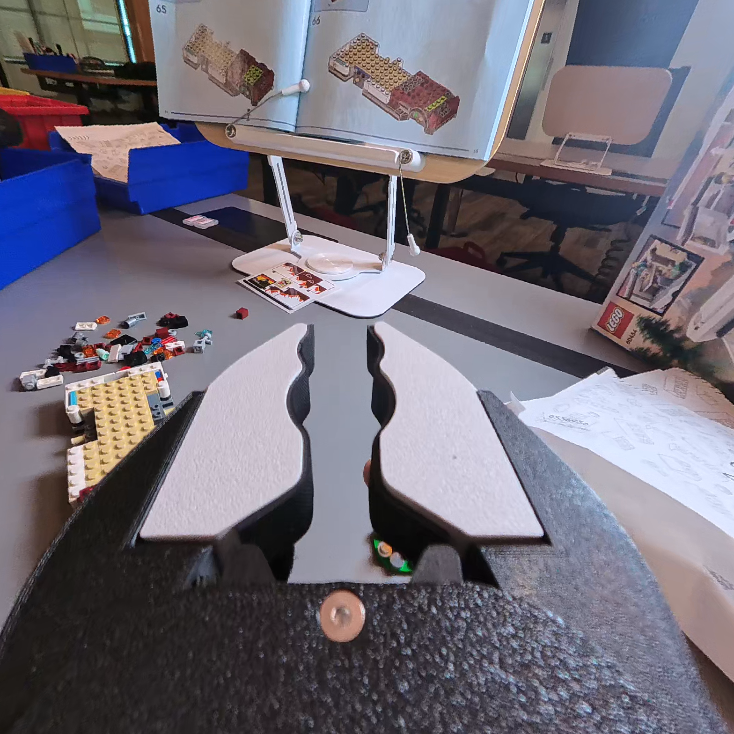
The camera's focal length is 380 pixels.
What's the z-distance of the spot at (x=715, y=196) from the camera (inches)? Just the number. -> 12.9
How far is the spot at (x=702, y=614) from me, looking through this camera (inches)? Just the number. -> 7.9
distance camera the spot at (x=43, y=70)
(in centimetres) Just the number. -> 261.7
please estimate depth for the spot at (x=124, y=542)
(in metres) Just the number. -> 0.061
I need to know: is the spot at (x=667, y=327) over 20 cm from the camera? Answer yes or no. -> yes
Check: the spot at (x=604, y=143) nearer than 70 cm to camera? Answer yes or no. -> no
